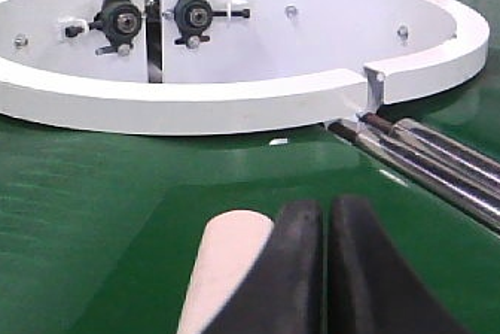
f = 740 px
Q: What direction, left or right, puts the gripper in line with the broom?
A: left
Q: Is the broom higher or lower than the gripper's aim point in the wrist camera, and by what distance in centimetres? Round it.
A: down 14
Q: Can you tell how far the broom is from the camera in centimetres? Round it. Leave out the unit.
A: 34
